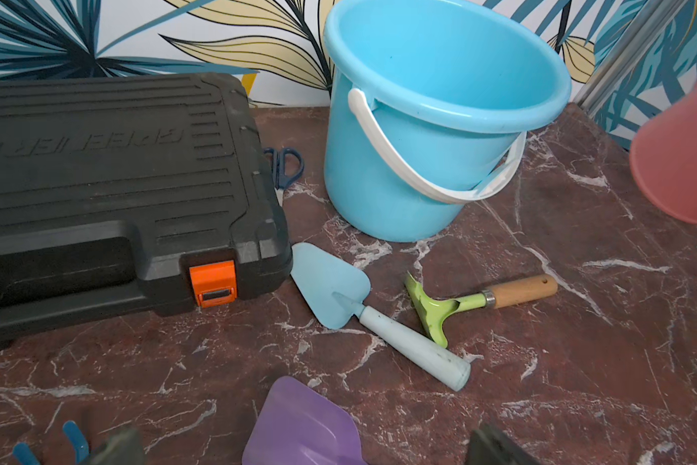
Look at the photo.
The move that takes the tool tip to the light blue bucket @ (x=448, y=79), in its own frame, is 0.17 m right, 0.07 m up and 0.38 m forward.
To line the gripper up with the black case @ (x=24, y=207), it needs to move 0.23 m left.
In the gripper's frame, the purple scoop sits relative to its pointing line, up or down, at 0.17 m down.
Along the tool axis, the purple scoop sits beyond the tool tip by 0.10 m.
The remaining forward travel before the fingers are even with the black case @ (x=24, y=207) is 0.20 m.
